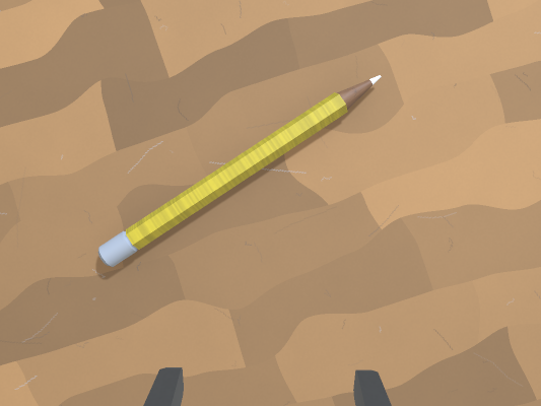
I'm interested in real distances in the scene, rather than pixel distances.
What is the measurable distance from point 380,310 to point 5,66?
0.158 metres

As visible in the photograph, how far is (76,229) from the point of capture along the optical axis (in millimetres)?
161

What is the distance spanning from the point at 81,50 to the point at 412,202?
5.11 inches

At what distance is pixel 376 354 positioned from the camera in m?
0.158

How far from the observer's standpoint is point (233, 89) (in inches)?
6.44

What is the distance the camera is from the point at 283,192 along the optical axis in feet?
0.530

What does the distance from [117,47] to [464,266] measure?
0.146 metres

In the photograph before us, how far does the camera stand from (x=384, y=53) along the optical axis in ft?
0.537

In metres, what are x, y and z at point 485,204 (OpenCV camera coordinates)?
(0.076, 0.001, 0.160)

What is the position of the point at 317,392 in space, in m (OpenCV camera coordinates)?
(0.016, 0.065, 0.158)

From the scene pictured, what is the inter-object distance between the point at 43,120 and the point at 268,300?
0.102 m

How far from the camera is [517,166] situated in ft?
0.528

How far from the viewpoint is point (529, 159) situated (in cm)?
16.1

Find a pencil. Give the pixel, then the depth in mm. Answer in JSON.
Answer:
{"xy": [230, 174], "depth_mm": 154}

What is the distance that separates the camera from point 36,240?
0.529 feet
